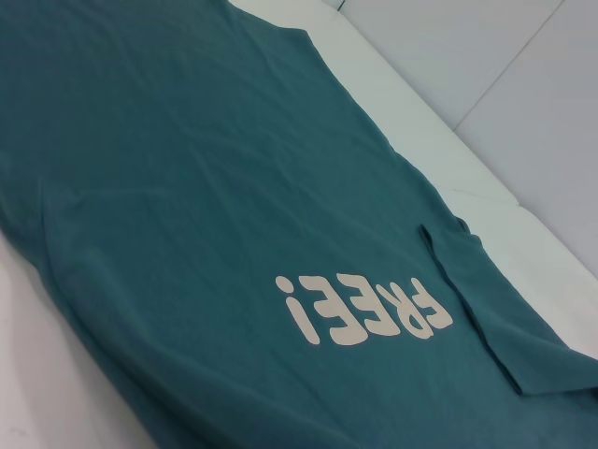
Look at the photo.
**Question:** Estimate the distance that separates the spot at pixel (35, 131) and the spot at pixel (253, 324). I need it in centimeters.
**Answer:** 16.1 centimeters

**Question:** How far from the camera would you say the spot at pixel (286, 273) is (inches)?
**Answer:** 14.1 inches

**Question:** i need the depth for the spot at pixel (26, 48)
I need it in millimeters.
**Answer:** 376 millimeters

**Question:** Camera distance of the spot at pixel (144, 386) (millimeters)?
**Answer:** 234 millimeters

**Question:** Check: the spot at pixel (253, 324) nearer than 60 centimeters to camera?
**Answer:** yes

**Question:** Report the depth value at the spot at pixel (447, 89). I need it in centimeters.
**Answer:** 101.7 centimeters

